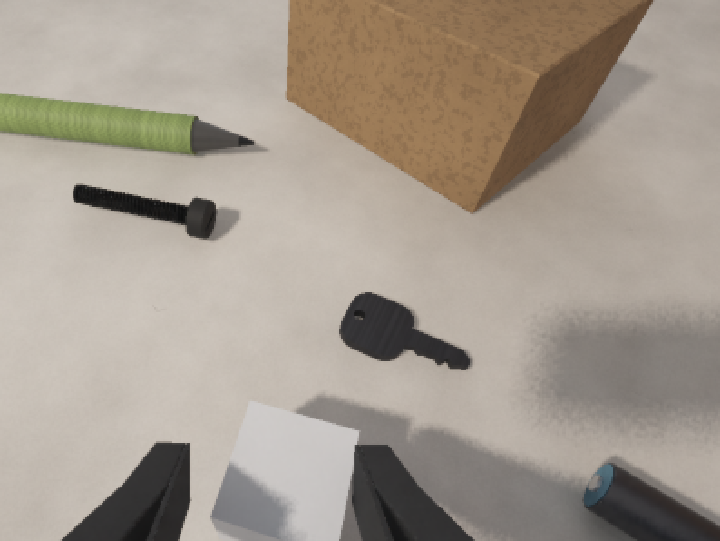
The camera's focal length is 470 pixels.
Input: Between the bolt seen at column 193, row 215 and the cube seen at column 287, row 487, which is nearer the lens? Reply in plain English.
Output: From the camera's viewpoint, the closer of the cube seen at column 287, row 487 and the bolt seen at column 193, row 215 is the cube.
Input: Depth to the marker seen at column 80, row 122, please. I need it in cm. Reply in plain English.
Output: From where the picture was taken, the marker seen at column 80, row 122 is about 19.2 centimeters away.
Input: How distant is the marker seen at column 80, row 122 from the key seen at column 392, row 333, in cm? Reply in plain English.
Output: The vector from the key seen at column 392, row 333 to the marker seen at column 80, row 122 has a length of 16.0 centimeters.
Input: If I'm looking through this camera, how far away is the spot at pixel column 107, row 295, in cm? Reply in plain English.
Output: The distance from the camera to the spot at pixel column 107, row 295 is 15.6 centimeters.
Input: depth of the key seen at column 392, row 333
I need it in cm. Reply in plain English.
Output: The camera sees the key seen at column 392, row 333 at a depth of 16.2 centimeters.
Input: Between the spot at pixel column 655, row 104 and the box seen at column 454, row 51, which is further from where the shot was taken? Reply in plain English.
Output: From the camera's viewpoint, the farther of the box seen at column 454, row 51 and the spot at pixel column 655, row 104 is the spot at pixel column 655, row 104.
